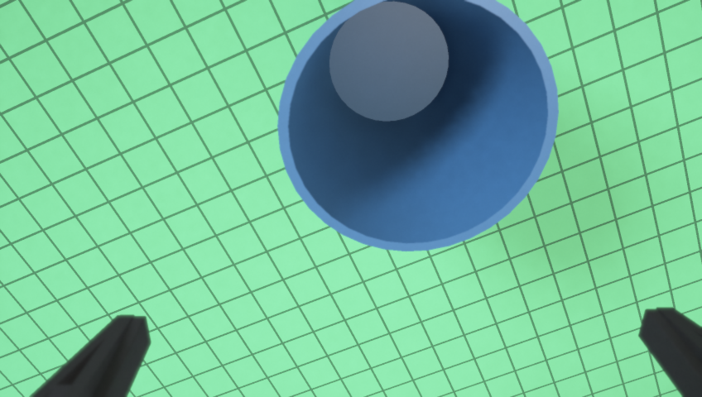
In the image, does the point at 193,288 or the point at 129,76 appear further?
the point at 193,288

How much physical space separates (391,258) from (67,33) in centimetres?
17.5

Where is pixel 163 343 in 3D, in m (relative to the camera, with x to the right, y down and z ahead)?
(-0.099, 0.077, 0.304)

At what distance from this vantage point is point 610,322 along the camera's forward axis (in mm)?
310

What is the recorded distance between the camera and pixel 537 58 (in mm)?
156

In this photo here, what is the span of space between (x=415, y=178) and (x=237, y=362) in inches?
6.46

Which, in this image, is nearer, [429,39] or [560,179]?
[429,39]

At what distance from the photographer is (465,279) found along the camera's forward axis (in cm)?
29.4

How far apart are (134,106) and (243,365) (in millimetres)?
150

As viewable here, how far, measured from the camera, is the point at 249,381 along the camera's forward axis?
12.52 inches

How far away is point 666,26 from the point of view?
0.242 meters

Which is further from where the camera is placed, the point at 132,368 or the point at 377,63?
the point at 377,63

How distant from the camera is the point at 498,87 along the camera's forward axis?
0.194 m

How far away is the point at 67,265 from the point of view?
0.281 meters

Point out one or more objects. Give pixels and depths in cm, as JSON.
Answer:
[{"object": "cup", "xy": [417, 120], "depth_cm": 24.5}]

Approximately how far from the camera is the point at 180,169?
26.2 cm

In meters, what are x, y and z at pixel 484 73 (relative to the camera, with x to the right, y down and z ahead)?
(0.047, -0.044, 0.204)

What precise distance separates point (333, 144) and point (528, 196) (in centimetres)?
11.4
